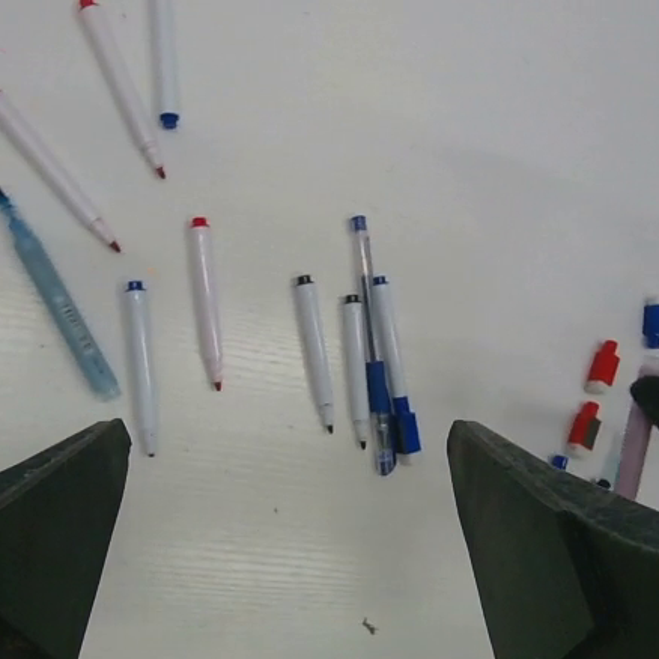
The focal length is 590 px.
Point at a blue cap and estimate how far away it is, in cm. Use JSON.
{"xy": [656, 312], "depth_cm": 44.2}
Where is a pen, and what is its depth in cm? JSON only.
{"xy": [30, 252], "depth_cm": 26.0}
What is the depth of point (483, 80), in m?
0.384
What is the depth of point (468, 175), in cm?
37.7
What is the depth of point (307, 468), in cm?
32.3
